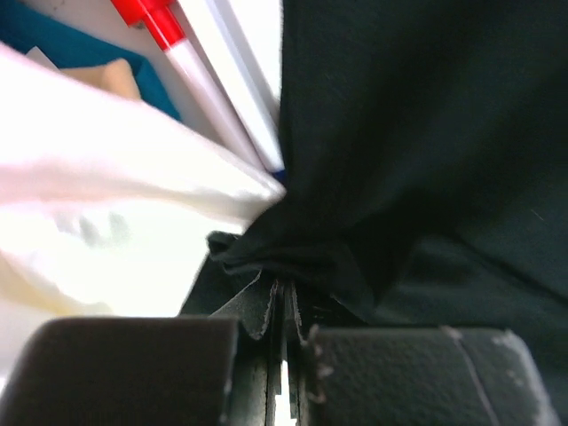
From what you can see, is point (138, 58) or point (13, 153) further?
point (138, 58)

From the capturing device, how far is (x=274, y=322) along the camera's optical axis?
0.084 m

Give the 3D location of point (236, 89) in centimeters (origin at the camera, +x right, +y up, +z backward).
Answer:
(-1.6, 3.9, -10.9)

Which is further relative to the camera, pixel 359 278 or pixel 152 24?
pixel 359 278

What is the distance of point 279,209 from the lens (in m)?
0.119

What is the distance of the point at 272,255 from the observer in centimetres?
12.4

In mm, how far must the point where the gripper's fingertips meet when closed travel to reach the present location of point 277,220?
34

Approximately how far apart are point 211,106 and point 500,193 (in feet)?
0.318

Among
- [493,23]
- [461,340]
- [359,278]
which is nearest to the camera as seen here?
[461,340]

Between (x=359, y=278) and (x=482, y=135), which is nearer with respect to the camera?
(x=482, y=135)

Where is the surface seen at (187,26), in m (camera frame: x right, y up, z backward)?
(-0.031, 0.058, -0.106)

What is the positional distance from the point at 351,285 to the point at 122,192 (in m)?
0.084

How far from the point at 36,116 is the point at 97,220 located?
31 millimetres

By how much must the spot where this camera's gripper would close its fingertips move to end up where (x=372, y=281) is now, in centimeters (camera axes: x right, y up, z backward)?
(3.3, -0.7, 1.8)

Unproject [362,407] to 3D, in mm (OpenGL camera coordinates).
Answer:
(7, -17, -31)

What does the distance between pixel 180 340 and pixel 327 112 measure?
0.090 metres

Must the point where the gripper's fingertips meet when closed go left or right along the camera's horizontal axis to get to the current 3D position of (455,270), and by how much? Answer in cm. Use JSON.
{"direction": "right", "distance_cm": 6.1}

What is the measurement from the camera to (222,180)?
0.108 meters

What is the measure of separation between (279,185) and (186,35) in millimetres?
55

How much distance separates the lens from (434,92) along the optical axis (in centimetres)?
10.0

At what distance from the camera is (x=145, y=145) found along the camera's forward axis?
0.099 m

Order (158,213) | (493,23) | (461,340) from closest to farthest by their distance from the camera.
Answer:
1. (461,340)
2. (493,23)
3. (158,213)

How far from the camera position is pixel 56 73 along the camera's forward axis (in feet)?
0.292

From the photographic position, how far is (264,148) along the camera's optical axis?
0.386 ft

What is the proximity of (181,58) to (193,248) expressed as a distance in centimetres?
6.3

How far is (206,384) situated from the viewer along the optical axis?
3.2 cm
